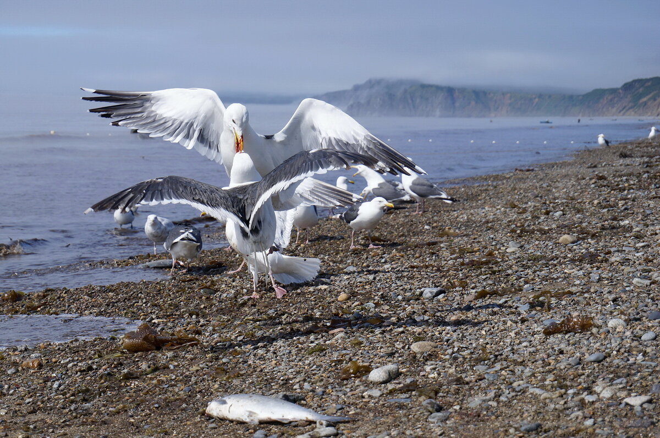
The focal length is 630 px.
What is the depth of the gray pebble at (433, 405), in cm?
348.8
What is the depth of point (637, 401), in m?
3.178
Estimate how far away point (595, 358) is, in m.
3.797
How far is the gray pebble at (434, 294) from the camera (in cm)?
596.5
